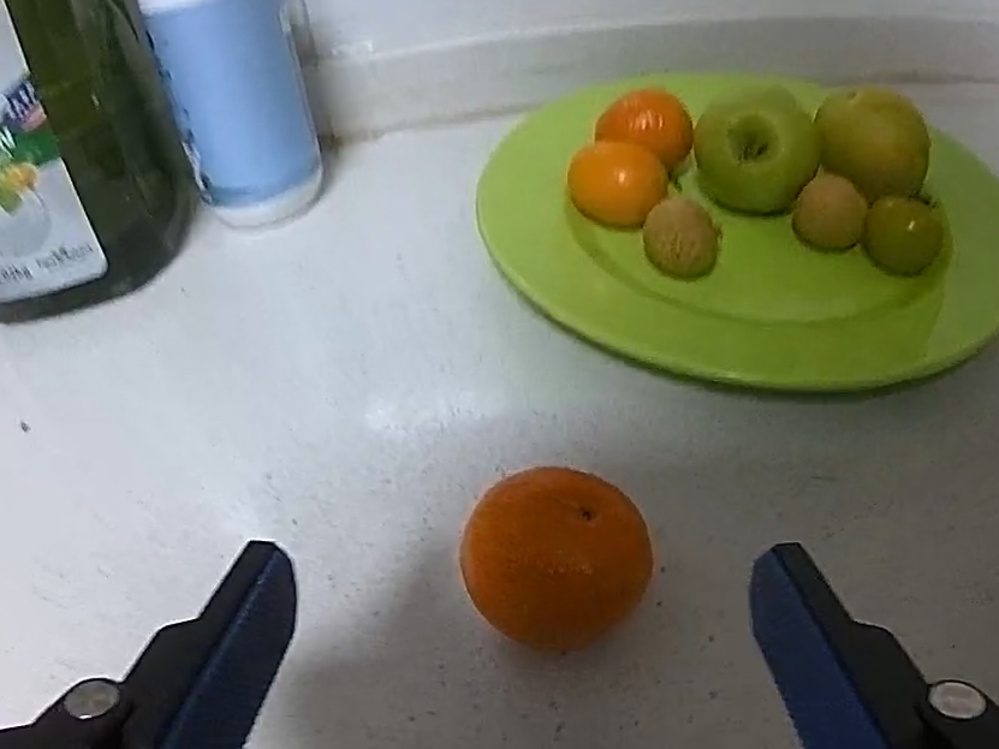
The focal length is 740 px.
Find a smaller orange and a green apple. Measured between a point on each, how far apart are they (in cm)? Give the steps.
Smaller orange: at (614, 179), depth ≈ 26.5 cm
Green apple: at (755, 141), depth ≈ 25.9 cm
Offset across the image ≈ 5.5 cm
Depth offset = 26.5 − 25.9 = 0.6 cm
Total distance = √(offset across the image² + depth offset²) = √(5.5² + 0.6²) = 5.5 cm
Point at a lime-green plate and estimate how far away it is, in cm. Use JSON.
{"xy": [782, 315], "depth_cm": 23.6}
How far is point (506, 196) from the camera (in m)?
0.279
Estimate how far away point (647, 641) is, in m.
0.165
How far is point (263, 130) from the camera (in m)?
0.285
